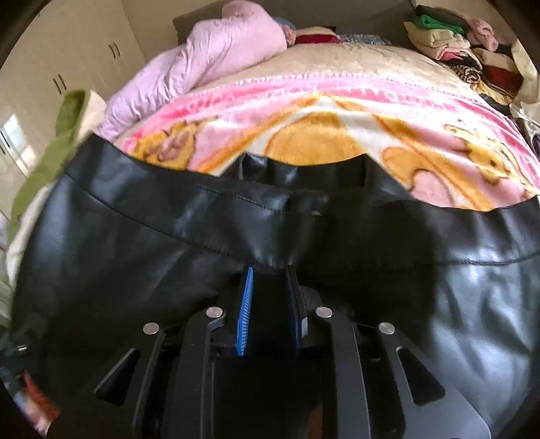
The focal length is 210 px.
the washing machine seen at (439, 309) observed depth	can't see any washing machine
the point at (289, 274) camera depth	110 millimeters
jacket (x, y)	(169, 257)
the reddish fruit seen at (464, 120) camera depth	no reddish fruit visible
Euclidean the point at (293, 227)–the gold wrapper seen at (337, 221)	not in this picture
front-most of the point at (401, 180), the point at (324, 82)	the point at (401, 180)
